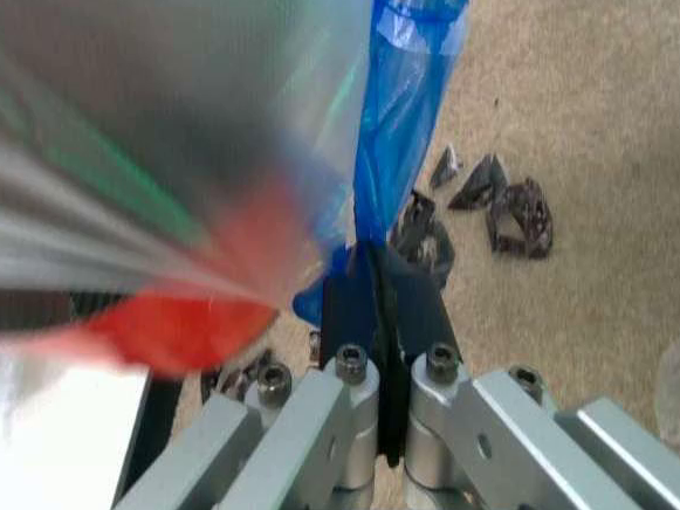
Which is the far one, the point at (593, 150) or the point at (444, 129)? point at (444, 129)
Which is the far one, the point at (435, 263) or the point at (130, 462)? point at (130, 462)
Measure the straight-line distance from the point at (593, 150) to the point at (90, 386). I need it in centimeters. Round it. 55
